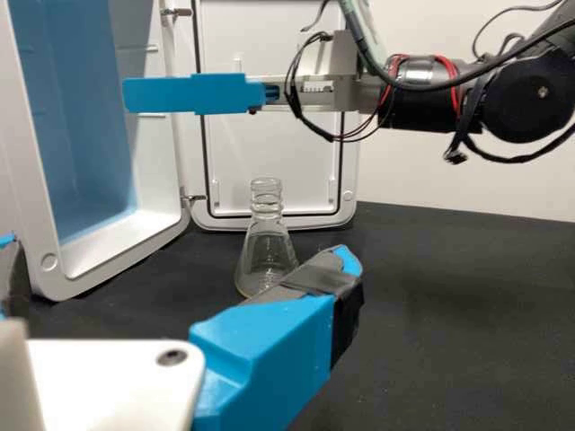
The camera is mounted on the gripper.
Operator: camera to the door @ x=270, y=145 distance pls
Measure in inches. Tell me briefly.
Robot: That's 24.8 inches.
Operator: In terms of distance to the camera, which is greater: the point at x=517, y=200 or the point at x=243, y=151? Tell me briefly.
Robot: It's the point at x=517, y=200.
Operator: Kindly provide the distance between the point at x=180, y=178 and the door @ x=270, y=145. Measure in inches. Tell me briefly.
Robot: 6.0 inches
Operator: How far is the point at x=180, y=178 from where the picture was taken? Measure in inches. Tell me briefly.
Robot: Somewhere near 24.8 inches.
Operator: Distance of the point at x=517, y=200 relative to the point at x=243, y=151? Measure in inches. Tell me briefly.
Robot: Looks like 19.9 inches.
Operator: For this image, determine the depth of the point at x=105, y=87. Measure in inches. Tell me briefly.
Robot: Around 24.5 inches.
